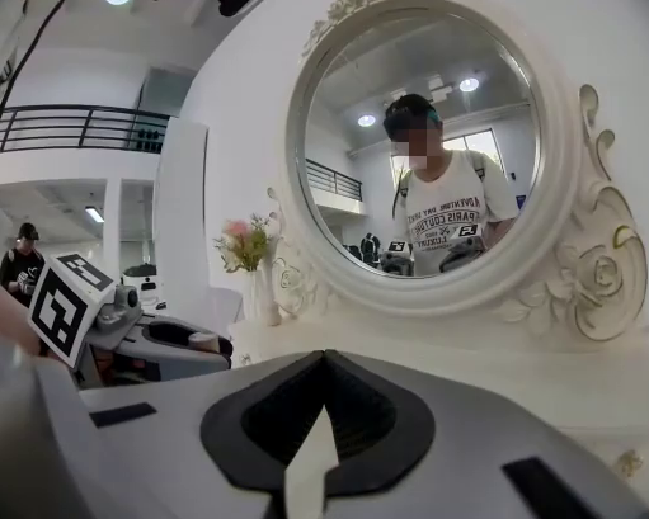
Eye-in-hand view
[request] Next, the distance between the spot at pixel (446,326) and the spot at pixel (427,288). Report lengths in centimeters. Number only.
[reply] 6.3
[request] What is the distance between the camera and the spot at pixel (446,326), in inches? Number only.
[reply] 9.1
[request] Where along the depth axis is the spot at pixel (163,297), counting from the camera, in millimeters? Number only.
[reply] 844
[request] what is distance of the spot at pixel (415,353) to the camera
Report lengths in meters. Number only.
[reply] 0.254
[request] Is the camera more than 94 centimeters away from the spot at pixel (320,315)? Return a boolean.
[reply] false
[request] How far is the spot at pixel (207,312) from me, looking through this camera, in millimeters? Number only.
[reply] 1010
